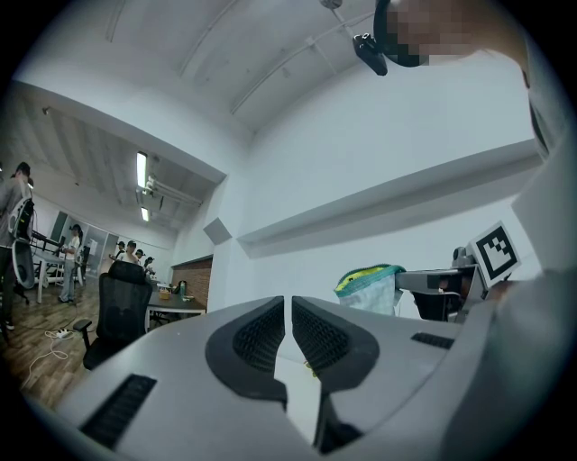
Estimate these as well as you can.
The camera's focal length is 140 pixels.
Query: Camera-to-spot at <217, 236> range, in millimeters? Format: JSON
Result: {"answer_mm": 1190}
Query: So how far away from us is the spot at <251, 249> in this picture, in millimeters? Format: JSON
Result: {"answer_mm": 1170}
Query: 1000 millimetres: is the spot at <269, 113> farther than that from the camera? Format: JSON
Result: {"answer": true}
